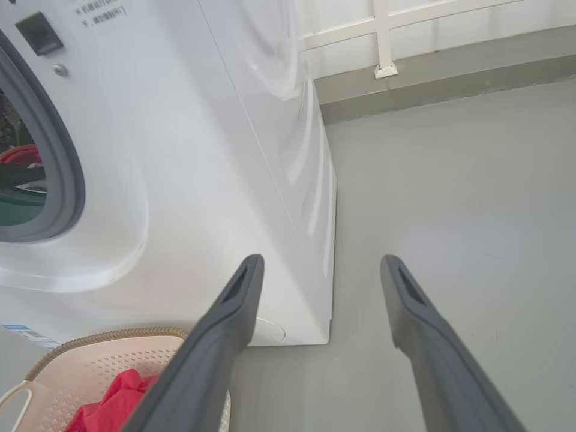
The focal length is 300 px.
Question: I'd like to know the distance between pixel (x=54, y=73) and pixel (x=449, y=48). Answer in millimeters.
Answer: 1060 mm or so.

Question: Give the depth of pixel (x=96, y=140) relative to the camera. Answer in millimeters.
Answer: It's about 236 mm away.

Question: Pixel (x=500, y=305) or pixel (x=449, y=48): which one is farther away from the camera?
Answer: Pixel (x=449, y=48) is farther.

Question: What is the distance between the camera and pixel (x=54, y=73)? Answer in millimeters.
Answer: The camera is 203 mm from pixel (x=54, y=73).

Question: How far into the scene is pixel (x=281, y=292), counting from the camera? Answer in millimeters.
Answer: Roughly 320 mm.

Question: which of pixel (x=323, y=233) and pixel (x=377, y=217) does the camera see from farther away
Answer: It would be pixel (x=377, y=217).

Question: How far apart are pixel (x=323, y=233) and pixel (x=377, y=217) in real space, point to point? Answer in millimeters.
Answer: I get 177 mm.

